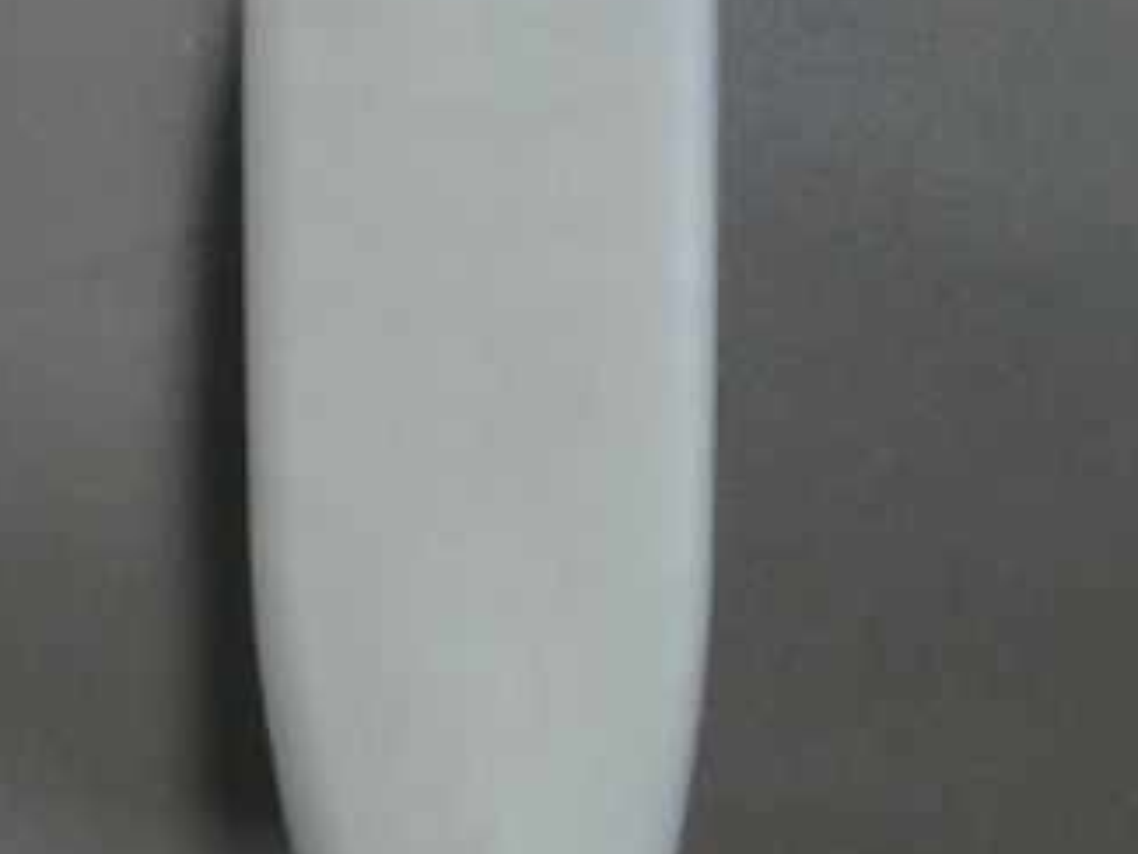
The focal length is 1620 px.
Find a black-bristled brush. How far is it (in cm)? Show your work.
Pixel: (488, 428)
Opposite edges: (246, 391), (712, 391)
Size in pixels = 712 - 246 = 466 px
Physical size: about 3.6 cm
Depth = focal length * physical size / size in pixels = 1620 * 3.6 / 466 = 12.5 cm
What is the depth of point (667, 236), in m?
0.12
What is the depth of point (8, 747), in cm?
21.2
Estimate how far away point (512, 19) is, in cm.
12.1
